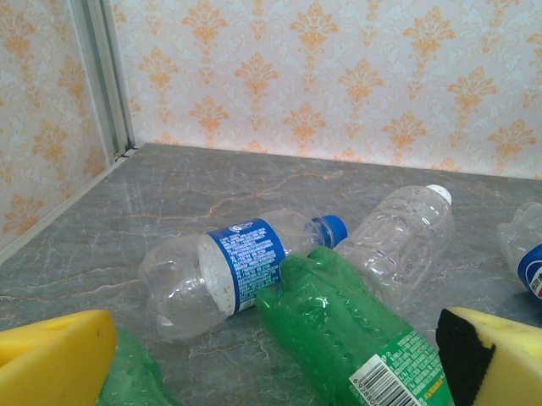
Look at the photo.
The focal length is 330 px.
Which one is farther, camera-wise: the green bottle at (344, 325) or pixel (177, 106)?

pixel (177, 106)

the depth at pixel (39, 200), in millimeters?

398mm

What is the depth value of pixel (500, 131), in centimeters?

45.1cm

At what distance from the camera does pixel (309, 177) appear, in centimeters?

41.8cm

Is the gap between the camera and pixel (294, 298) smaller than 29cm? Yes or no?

yes

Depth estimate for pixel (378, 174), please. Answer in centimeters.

43.0cm

